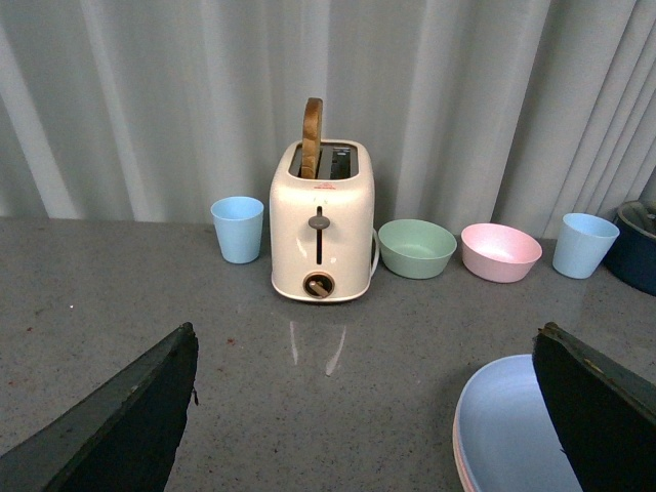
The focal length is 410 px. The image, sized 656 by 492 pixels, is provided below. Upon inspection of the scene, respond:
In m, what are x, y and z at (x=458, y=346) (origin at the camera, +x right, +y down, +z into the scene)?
(0.158, 0.115, 0.494)

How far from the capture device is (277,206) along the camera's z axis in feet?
1.58

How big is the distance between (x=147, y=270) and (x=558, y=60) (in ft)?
2.22

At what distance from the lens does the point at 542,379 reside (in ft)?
0.32

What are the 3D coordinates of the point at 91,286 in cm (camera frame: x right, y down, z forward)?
(-33.5, 4.9, 57.6)

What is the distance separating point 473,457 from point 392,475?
0.07 m

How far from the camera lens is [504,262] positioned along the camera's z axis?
1.923ft

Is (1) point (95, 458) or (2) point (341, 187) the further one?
(2) point (341, 187)

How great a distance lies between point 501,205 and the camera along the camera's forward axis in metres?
0.74

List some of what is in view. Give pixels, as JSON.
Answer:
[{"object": "blue plate", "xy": [513, 432]}]

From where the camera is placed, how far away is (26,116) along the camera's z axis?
629mm

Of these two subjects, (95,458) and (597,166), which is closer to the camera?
(95,458)

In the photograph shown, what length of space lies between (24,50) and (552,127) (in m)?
0.79

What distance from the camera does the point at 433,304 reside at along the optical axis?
1.848 ft

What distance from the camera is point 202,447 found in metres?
0.37

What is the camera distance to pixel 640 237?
0.59 meters

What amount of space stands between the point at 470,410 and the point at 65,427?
0.39 m
